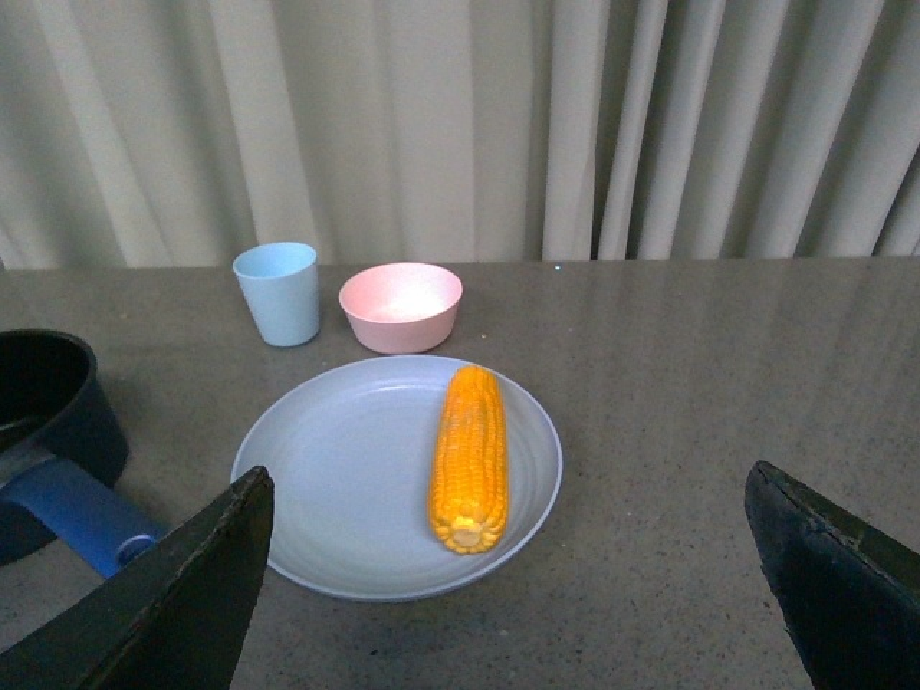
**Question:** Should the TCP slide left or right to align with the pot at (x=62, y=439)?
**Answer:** Left.

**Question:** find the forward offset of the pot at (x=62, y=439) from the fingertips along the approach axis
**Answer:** Approximately 20.6 centimetres.

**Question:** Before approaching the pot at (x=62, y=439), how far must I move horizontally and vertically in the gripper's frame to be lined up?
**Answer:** 26.1 centimetres to the left and 15.8 centimetres down.

